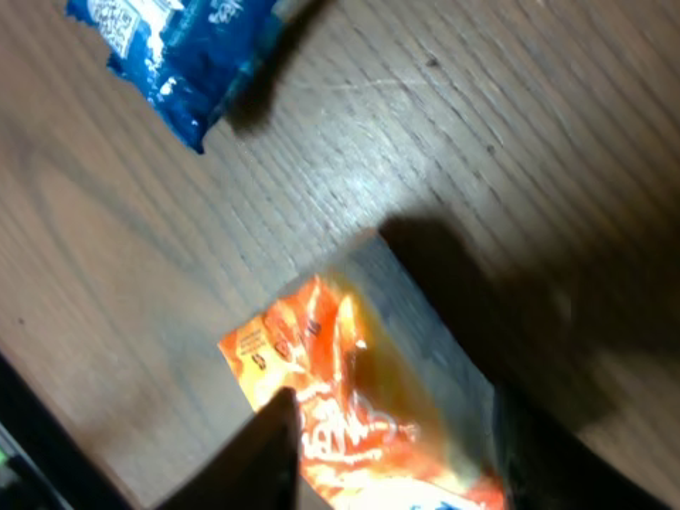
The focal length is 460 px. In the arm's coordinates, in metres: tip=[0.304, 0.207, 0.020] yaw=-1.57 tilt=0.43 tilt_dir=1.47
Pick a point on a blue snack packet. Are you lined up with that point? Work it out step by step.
Blue snack packet: pixel (193, 44)
Spot straight below the gripper: (398, 401)
Offset right in the picture ≈ -0.047 m
Offset up in the picture ≈ 0.072 m
Picture right, in the arm's axes = (cos(yaw), sin(yaw)) = (cos(-1.57), sin(-1.57)) = (0.001, -1.000)
Picture up, in the arm's axes = (-sin(yaw), cos(yaw)) = (1.000, 0.001)
Move = offset right × picture right + offset up × picture up = -0.047 × (0.001, -1.000) + 0.072 × (1.000, 0.001) = (0.072, 0.047) m
Target = tip + move = (0.304, 0.207) + (0.072, 0.047) = (0.376, 0.254) m
Length of the move = √(0.072² + 0.047²) = 0.086 m
Lined up (within 0.02 m)? 0.086 ≥ 0.02, so no
